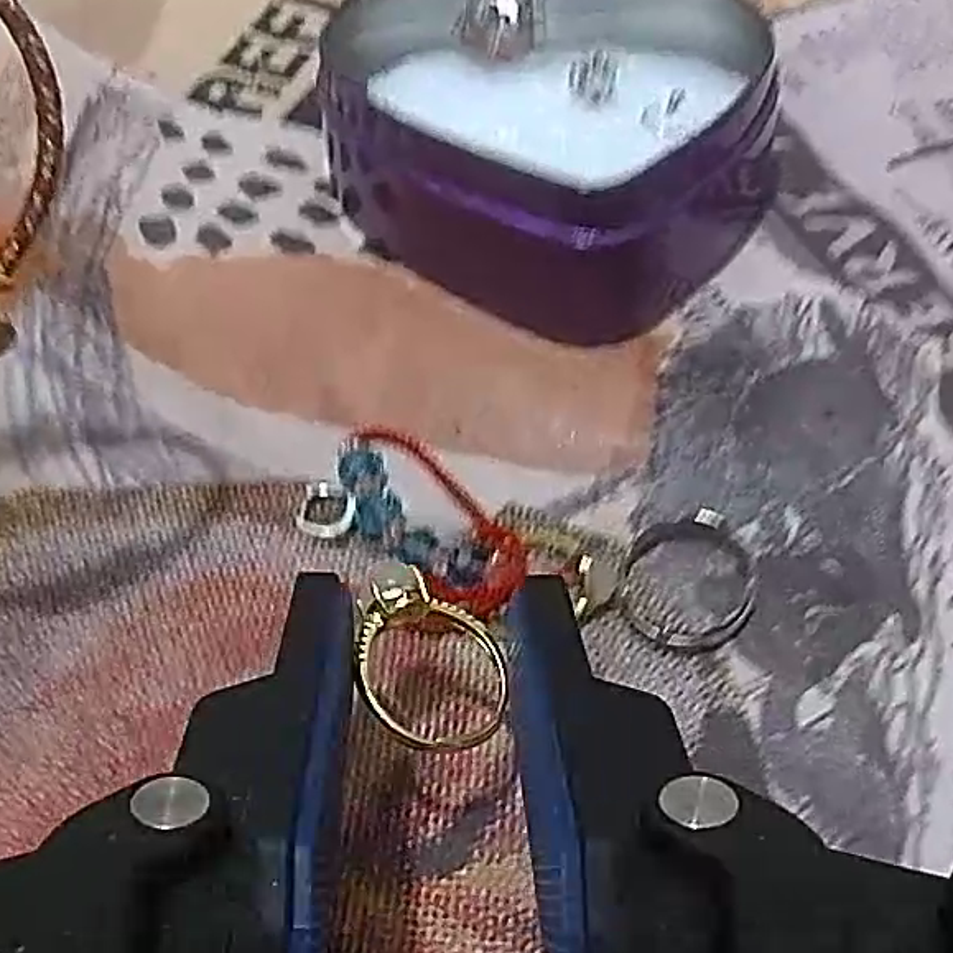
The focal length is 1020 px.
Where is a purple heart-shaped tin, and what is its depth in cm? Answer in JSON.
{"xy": [547, 242], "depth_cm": 17.3}
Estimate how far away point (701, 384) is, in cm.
17.5
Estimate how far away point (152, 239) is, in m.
0.22
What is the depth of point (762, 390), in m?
0.17
